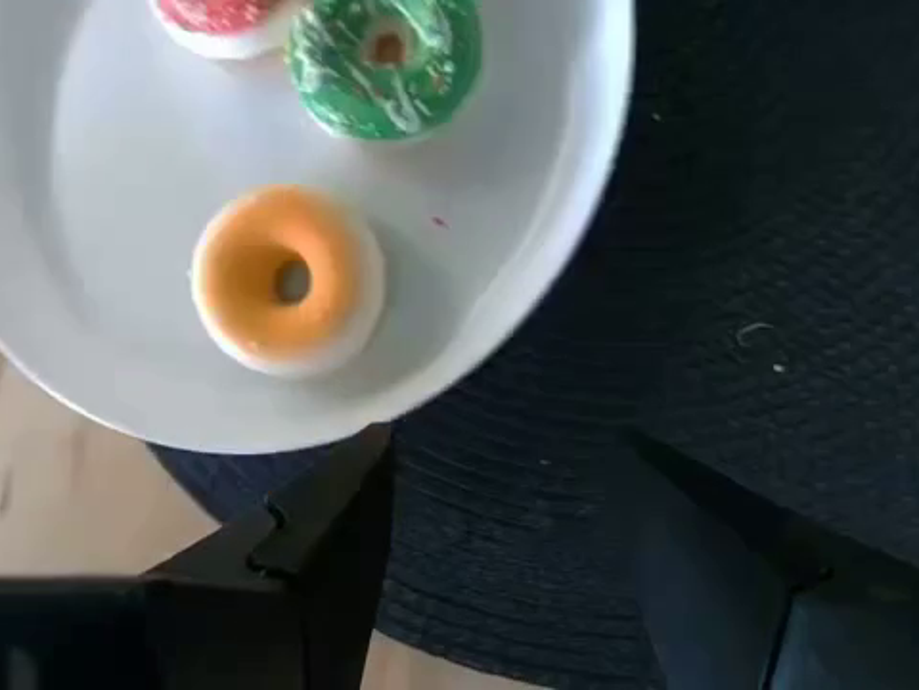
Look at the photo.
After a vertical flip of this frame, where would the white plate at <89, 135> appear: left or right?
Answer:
left
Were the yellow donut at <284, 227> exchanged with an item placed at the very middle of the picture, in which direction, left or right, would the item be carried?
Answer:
left
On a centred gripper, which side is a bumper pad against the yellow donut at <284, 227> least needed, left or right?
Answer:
right
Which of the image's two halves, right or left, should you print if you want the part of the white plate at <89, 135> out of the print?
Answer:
right
